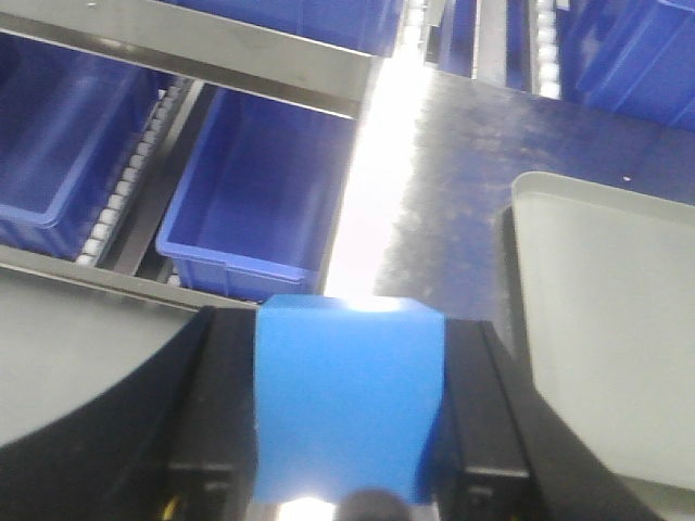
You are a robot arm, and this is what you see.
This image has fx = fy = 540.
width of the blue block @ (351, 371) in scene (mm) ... 32
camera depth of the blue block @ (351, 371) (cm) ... 9.4
